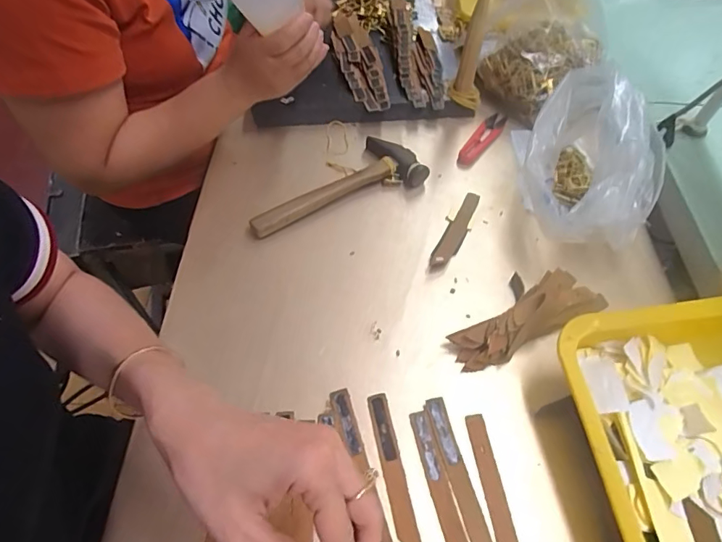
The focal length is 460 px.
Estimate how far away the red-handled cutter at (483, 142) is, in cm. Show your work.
Edges: (503, 114), (457, 166)
Actual span parallel to the image plane ≈ 9.2 cm
Apparent span = √((503 − 457)² + (166 − 114)²) = 69 px
Depth = focal length × actual span ÷ apparent span = 460 × 9.2 ÷ 69 = 61.3 cm
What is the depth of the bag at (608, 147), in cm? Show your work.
Edges: (602, 62), (602, 242)
Actual span parallel to the image plane ≈ 20.2 cm
Apparent span = 242 − 62 = 180 px
Depth = focal length × actual span ÷ apparent span = 460 × 20.2 ÷ 180 = 51.6 cm
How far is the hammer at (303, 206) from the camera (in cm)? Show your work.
Edges: (249, 224), (427, 166)
Actual span parallel to the image plane ≈ 22.8 cm
Apparent span = √((427 − 249)² + (224 − 166)²) = 187 px
Depth = focal length × actual span ÷ apparent span = 460 × 22.8 ÷ 187 = 56.1 cm
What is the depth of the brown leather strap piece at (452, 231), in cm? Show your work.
Edges: (477, 194), (435, 269)
Actual span parallel to the image plane ≈ 9.8 cm
Apparent span = √((477 − 435)² + (269 − 194)²) = 86 px
Depth = focal length × actual span ÷ apparent span = 460 × 9.8 ÷ 86 = 52.4 cm
